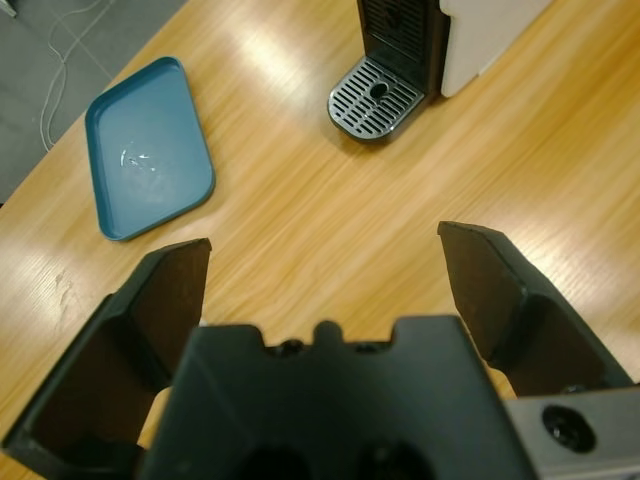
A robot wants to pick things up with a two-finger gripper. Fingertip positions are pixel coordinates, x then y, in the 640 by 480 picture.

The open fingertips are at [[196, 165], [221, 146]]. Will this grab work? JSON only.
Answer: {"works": true}

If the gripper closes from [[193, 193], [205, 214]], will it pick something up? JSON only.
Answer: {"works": true}

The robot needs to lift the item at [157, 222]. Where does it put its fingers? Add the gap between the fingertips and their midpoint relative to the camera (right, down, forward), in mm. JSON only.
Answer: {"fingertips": [[195, 193], [213, 202]], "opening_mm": 29, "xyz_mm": [-147, -73, 358]}

